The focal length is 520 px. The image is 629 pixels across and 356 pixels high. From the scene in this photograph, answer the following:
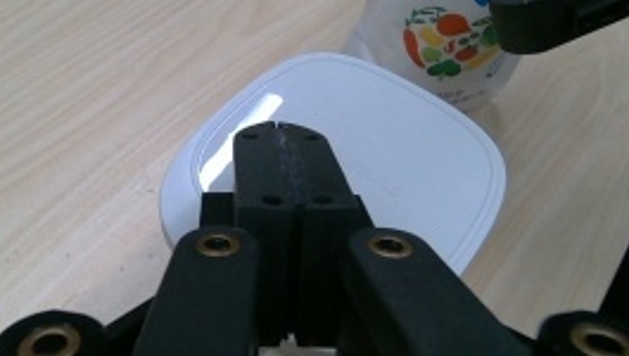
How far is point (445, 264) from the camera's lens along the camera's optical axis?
7.5cm

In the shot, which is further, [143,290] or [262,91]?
[143,290]

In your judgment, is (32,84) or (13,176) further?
(32,84)

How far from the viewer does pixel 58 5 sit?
32.5 cm

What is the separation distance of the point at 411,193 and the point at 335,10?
0.268m

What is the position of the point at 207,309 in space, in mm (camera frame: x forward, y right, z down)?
(62, -13, 16)

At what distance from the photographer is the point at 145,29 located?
1.064 feet

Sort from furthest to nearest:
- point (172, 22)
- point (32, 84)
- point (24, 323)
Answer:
point (172, 22), point (32, 84), point (24, 323)

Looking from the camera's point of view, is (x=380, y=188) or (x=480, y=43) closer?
(x=380, y=188)

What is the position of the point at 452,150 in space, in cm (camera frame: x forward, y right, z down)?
(13.5, 3.4, -0.7)

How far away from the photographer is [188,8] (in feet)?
1.125

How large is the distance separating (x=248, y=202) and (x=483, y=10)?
188mm

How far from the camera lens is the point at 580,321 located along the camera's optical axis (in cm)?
6.6

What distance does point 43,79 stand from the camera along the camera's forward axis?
0.286m

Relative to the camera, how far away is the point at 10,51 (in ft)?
0.969

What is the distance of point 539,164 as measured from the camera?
308 mm

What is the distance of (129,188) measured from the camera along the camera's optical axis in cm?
25.4

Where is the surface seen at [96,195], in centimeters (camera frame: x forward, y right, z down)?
(24.8, -11.0, 0.9)

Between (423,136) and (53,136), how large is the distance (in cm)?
21.2

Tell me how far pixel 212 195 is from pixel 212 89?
0.709ft

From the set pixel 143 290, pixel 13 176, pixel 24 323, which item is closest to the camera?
pixel 24 323

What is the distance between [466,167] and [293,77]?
2.06 inches

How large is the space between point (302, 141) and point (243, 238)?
4.4cm
